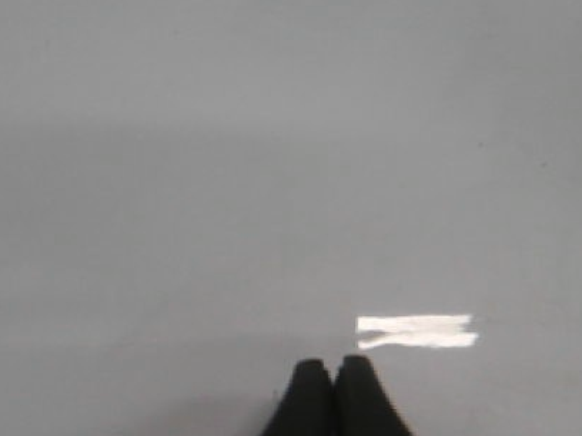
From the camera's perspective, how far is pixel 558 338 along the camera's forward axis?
0.149 metres

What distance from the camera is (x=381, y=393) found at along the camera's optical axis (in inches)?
3.75

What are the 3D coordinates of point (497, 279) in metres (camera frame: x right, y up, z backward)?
(0.045, -0.014, -0.151)

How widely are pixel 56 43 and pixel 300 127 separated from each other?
57 mm

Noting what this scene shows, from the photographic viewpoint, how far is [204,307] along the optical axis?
15.3cm

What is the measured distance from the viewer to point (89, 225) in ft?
0.508

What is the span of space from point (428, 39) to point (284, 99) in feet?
0.115

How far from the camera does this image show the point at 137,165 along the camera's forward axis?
0.156m

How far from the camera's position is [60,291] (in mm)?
154

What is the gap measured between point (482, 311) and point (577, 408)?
0.029m

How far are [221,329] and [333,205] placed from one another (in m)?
0.036

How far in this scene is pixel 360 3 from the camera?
0.513 feet

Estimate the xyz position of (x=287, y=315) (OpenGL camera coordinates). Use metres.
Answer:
(-0.001, -0.021, -0.152)

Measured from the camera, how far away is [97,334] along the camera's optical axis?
0.153 meters

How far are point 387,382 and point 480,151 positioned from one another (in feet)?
0.179

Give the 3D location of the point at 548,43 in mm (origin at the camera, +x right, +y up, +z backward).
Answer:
(58, 39, -154)

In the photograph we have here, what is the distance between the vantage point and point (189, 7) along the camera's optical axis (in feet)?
0.517

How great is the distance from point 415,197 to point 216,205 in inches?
1.73
